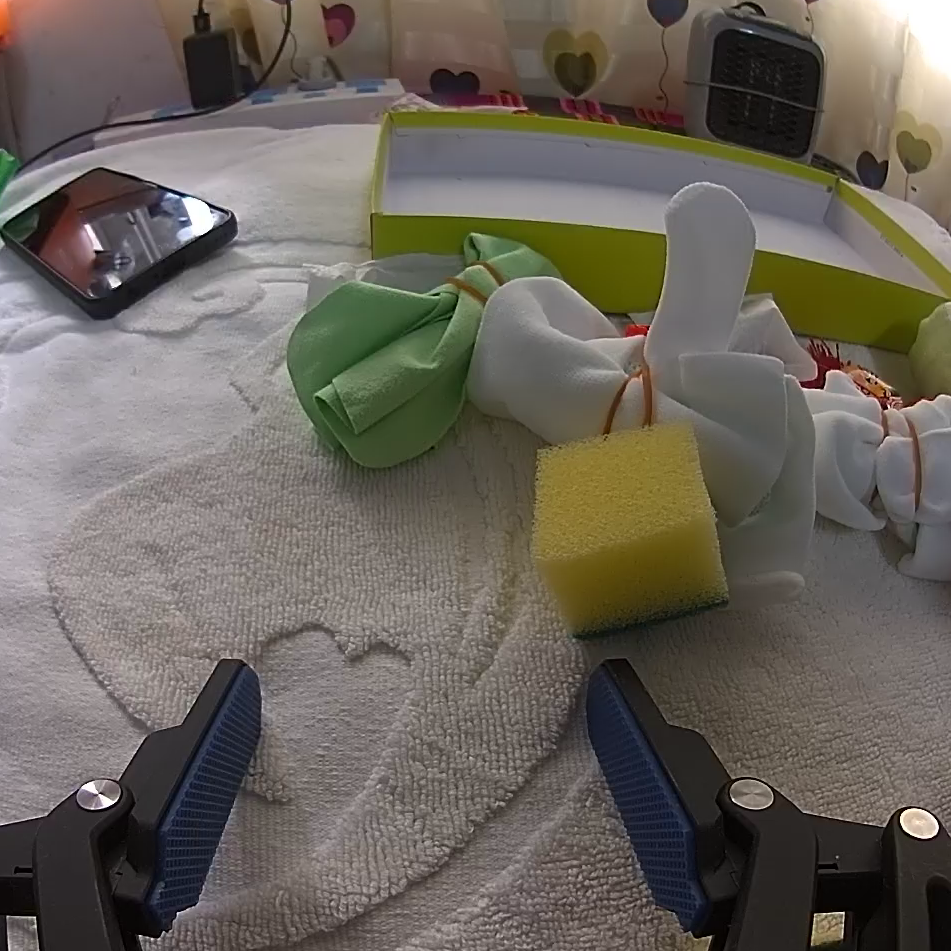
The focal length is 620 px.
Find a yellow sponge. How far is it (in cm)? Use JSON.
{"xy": [625, 525], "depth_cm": 11.0}
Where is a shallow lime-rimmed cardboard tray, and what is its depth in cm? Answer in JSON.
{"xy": [570, 187], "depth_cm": 27.7}
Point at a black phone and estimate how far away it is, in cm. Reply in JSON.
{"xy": [109, 236], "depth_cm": 23.5}
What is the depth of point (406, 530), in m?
0.148
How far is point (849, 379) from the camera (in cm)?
14.7
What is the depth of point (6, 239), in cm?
25.6
